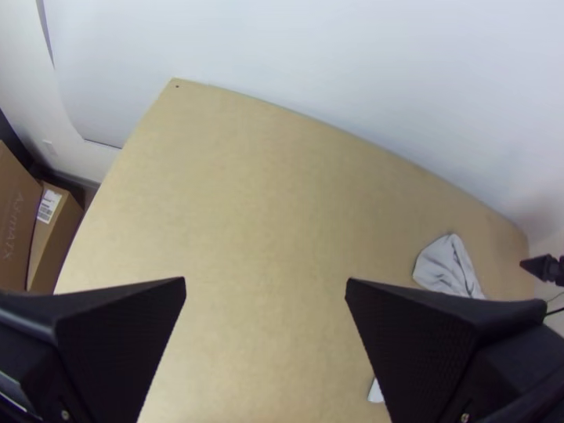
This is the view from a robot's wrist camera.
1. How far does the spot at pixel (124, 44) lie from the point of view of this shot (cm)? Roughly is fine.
43 centimetres
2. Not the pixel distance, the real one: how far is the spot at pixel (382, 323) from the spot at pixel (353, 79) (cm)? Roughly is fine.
49 centimetres
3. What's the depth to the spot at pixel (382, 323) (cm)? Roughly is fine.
8 centimetres
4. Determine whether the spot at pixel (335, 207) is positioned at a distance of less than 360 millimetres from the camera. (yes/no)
No
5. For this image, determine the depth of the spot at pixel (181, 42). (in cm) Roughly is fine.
43 centimetres
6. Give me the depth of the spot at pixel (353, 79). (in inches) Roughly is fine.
18 inches
